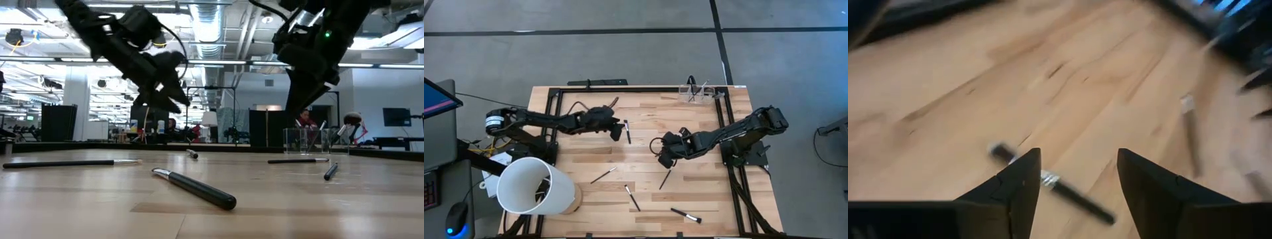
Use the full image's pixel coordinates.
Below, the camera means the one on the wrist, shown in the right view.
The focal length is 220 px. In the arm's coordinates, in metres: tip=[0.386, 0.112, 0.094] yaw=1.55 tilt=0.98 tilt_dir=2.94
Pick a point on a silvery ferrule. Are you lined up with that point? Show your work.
Silvery ferrule: pixel (1050, 179)
Where the gripper would land if lowered vertically: (1042, 207)
Gap right in the image ~ 0.005 m
Gap up in the image ~ 0.027 m
Image right, in the arm's axes = (cos(yaw), sin(yaw)) = (cos(1.55), sin(1.55)) = (0.021, 1.000)
Image up, in the arm's axes = (-sin(yaw), cos(yaw)) = (-1.000, 0.021)
Move = gap right * image right + gap up * image up = 0.005 * (0.021, 1.000) + 0.027 * (-1.000, 0.021) = (-0.027, 0.006) m
Goal = tip + move = (0.386, 0.112) + (-0.027, 0.006) = (0.359, 0.118) m
Distance to move = sqrt((-0.027)**2 + 0.006**2) = 0.028 m
Lined up (within 0.02 m)? 0.028 >= 0.02, so no
